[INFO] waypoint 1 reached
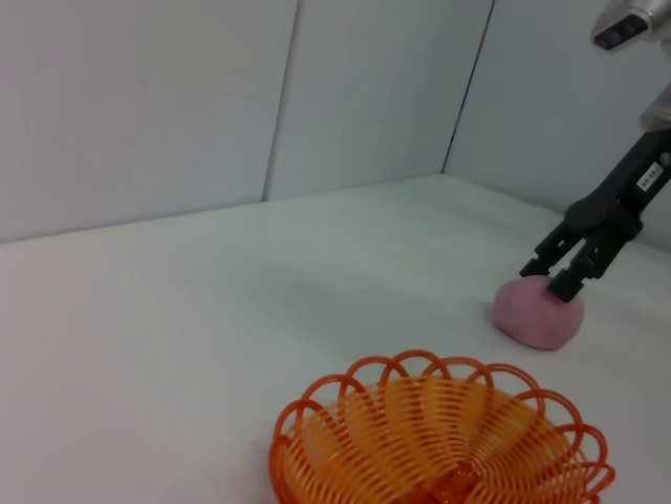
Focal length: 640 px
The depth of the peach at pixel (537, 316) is 462 millimetres.
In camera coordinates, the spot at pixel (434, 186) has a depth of 866 millimetres.
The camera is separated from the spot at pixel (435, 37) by 767 millimetres.
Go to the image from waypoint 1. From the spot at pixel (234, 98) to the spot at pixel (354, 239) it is 170 millimetres.
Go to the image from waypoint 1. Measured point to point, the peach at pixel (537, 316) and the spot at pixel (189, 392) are 255 millimetres apart.
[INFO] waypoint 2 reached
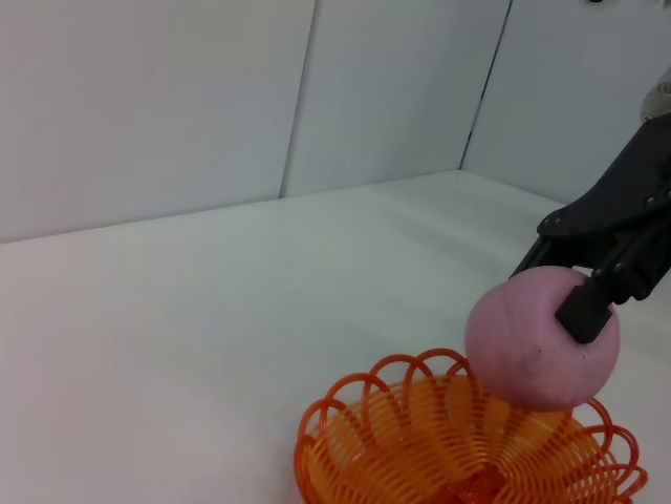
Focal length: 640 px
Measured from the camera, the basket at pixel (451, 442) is 324 millimetres away.
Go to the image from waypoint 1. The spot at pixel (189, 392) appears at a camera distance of 346 millimetres.
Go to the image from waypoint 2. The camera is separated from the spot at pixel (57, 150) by 450 millimetres.
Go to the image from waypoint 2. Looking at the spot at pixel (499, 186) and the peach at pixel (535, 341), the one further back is the spot at pixel (499, 186).
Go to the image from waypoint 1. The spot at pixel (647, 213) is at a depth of 800 millimetres.
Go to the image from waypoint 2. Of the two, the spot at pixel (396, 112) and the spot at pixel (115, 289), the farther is the spot at pixel (396, 112).
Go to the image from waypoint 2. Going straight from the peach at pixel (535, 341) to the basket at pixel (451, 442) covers 84 millimetres.
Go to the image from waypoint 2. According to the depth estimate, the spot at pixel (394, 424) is 314 millimetres from the camera.
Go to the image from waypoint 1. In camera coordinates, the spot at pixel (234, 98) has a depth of 566 millimetres.
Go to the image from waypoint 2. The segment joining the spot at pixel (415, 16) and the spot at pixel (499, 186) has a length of 291 millimetres.
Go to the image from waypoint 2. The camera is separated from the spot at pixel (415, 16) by 686 millimetres.
